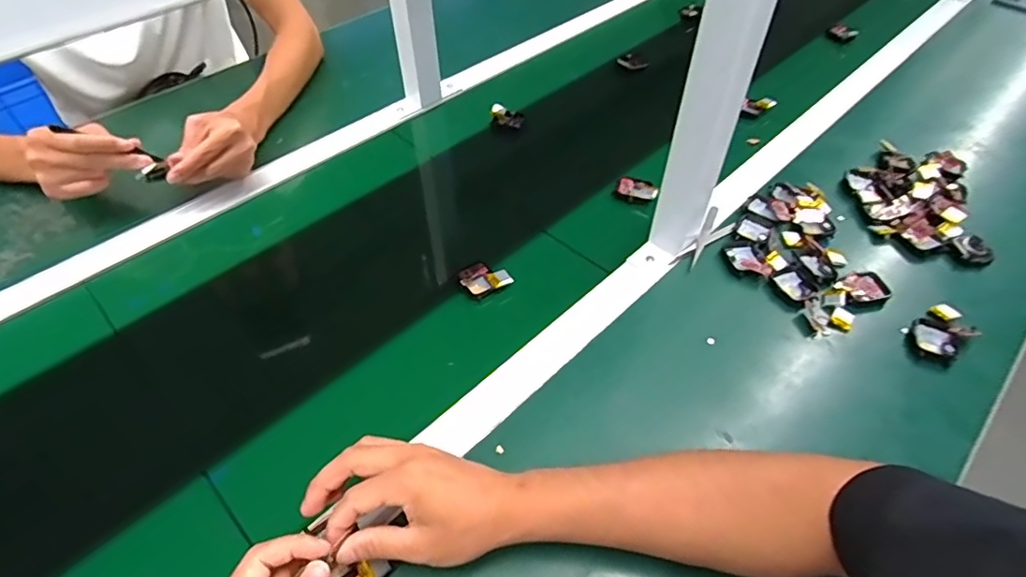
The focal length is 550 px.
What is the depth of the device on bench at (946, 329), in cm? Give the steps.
Edge pixels: (918, 353), (960, 312)
Physical size ≈ 5.6 cm
Size in pixels = √((960 − 918)² + (353 − 312)²) = 59 px
Depth = focal length × physical size / size in pixels = 550 × 5.6 / 59 = 52.2 cm
